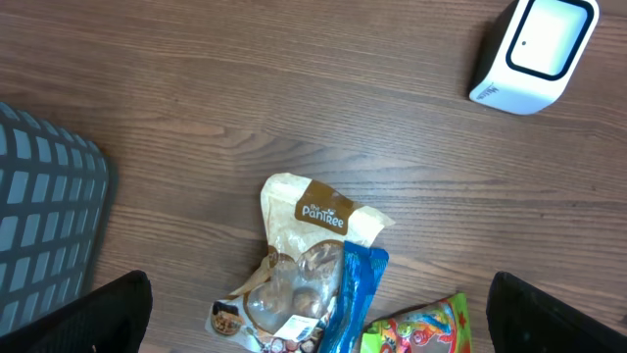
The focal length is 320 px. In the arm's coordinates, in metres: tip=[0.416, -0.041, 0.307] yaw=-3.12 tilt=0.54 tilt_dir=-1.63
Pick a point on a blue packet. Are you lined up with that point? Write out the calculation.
Blue packet: at (364, 260)
Spot straight below the gripper: (301, 227)
Gap right in the picture: about 0.076 m
Gap up in the picture: about -0.040 m
Picture right, in the arm's axes = (cos(yaw), sin(yaw)) = (cos(-3.12), sin(-3.12)) = (-1.000, -0.022)
Picture up, in the arm's axes = (-sin(yaw), cos(yaw)) = (0.022, -1.000)
Move = gap right * picture right + gap up * picture up = 0.076 * (-1.000, -0.022) + (-0.040) * (0.022, -1.000) = (-0.077, 0.038) m
Target = tip + move = (0.416, -0.041) + (-0.077, 0.038) = (0.339, -0.003) m
Length of the move = sqrt((-0.077)^2 + 0.038^2) = 0.086 m
Lined up (within 0.02 m)? 0.086 >= 0.02, so no
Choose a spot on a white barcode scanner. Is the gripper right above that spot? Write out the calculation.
White barcode scanner: at (539, 35)
Spot straight below the gripper: (301, 227)
Gap right in the picture: about 0.263 m
Gap up in the picture: about 0.216 m
Picture right, in the arm's axes = (cos(yaw), sin(yaw)) = (cos(-3.12), sin(-3.12)) = (-1.000, -0.022)
Picture up, in the arm's axes = (-sin(yaw), cos(yaw)) = (0.022, -1.000)
Move = gap right * picture right + gap up * picture up = 0.263 * (-1.000, -0.022) + 0.216 * (0.022, -1.000) = (-0.258, -0.222) m
Target = tip + move = (0.416, -0.041) + (-0.258, -0.222) = (0.158, -0.263) m
Length of the move = sqrt((-0.258)^2 + (-0.222)^2) = 0.340 m
Lined up (within 0.02 m)? 0.340 >= 0.02, so no
